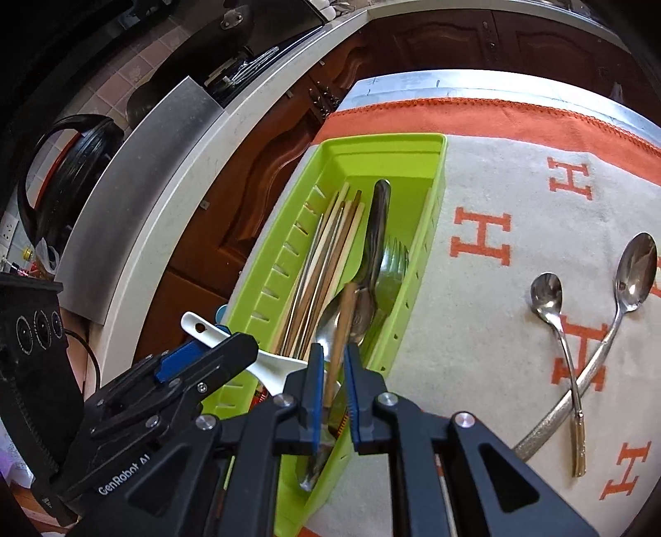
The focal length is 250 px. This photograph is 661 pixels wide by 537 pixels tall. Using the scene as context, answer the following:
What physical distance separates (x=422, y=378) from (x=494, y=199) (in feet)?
0.481

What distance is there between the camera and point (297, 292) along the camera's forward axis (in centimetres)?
20.2

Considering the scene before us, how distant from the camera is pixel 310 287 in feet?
0.659

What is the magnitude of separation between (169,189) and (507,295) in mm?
351

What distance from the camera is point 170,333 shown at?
28.1 cm

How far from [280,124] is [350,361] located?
382 millimetres

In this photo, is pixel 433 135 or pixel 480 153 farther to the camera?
pixel 480 153

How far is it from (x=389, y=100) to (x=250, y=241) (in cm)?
29.5

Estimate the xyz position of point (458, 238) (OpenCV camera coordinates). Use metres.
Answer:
(0.093, -0.034, 0.167)

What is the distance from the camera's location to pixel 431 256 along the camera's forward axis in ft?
0.565

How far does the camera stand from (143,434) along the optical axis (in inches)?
2.25

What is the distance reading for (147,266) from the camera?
0.223 meters

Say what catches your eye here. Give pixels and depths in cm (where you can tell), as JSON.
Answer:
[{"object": "fork", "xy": [391, 269]}, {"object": "wood-handled spoon", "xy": [340, 330]}, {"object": "orange-and-cream cloth", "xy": [488, 313], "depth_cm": 13.9}]

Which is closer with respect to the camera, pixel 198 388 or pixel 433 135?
pixel 198 388

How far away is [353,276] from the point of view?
0.192m

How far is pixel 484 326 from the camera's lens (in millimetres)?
138

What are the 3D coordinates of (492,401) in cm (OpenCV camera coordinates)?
(9.7, 7.0, 11.8)
